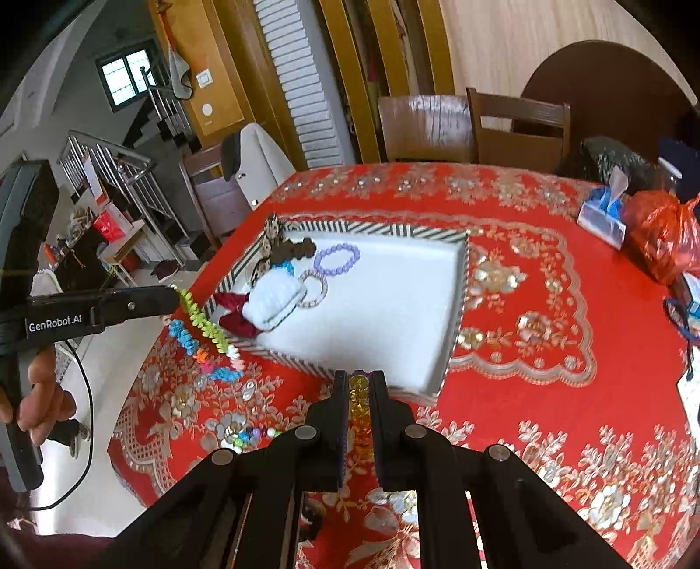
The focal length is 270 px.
The white cloth at (x=275, y=295) is roughly 3.1 inches across.
Between the white cloth at (x=275, y=295) and the red cloth at (x=572, y=372), the distance is 14.3 inches.
